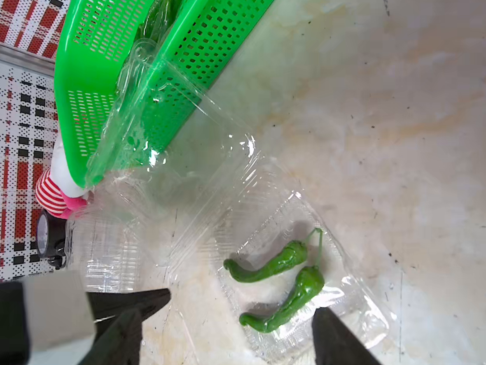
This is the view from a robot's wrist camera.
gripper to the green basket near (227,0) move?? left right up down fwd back right by 0.002 meters, up by 0.119 meters, forward by 0.208 meters
